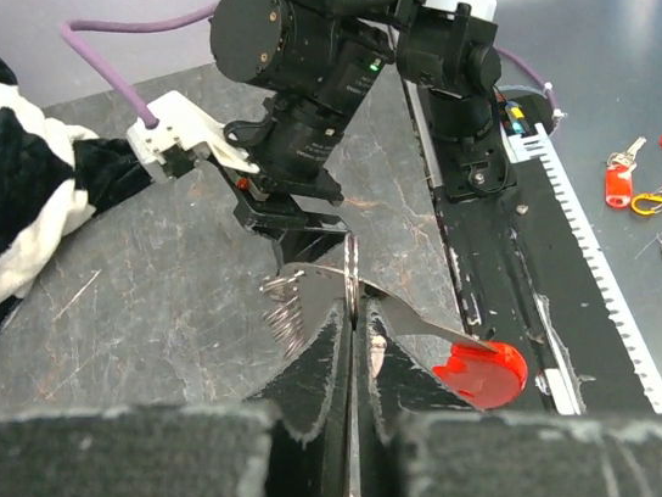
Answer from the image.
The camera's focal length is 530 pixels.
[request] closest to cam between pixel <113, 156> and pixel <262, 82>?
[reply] Pixel <262, 82> is nearer.
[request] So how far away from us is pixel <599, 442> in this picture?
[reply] 32 mm, roughly.
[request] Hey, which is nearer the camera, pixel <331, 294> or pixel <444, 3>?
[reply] Pixel <331, 294>, by the look of it.
